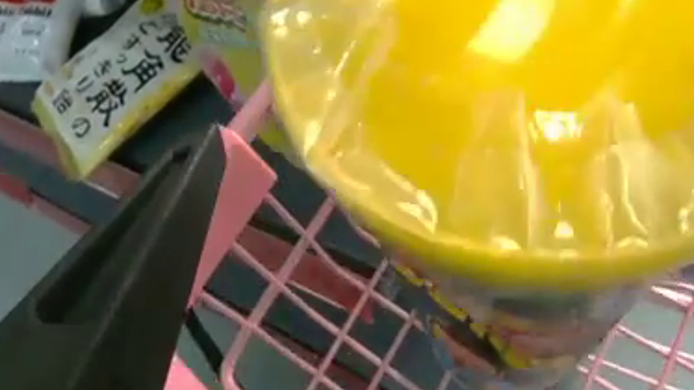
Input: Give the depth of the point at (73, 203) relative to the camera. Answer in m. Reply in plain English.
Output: 1.072 meters, roughly.
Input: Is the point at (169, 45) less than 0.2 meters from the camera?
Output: no
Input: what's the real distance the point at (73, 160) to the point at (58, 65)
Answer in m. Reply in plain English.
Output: They're about 0.137 meters apart.
